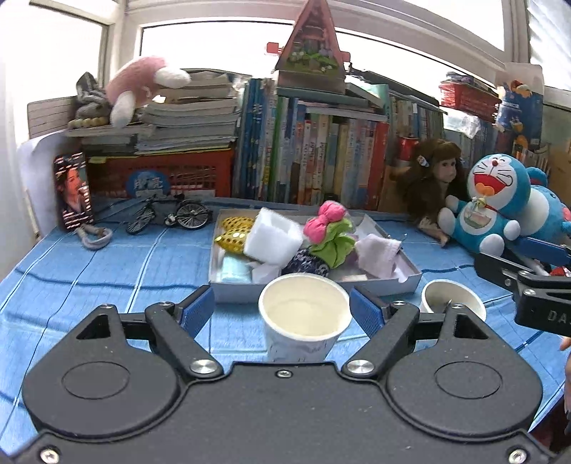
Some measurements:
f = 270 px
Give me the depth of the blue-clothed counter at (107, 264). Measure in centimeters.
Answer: 35 cm
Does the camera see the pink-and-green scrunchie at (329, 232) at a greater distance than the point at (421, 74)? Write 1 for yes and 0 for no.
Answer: 0
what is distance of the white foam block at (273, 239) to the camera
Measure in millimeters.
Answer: 336 mm
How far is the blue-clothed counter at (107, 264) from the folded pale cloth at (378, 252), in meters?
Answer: 0.42 m
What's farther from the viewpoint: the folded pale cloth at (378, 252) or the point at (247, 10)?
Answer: The point at (247, 10)
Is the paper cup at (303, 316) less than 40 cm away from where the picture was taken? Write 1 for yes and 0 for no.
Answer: 1
